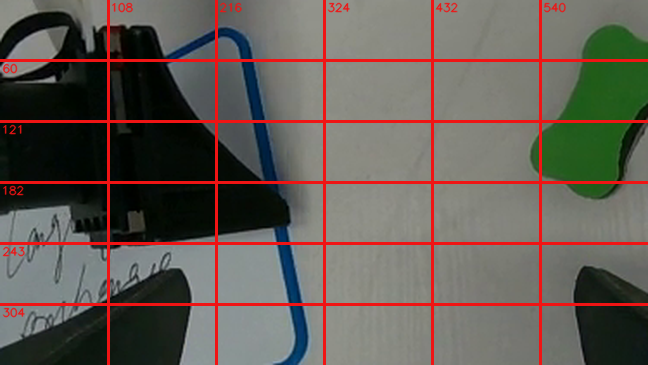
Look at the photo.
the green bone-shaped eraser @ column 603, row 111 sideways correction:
Right by 95 mm
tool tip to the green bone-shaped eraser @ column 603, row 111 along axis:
133 mm
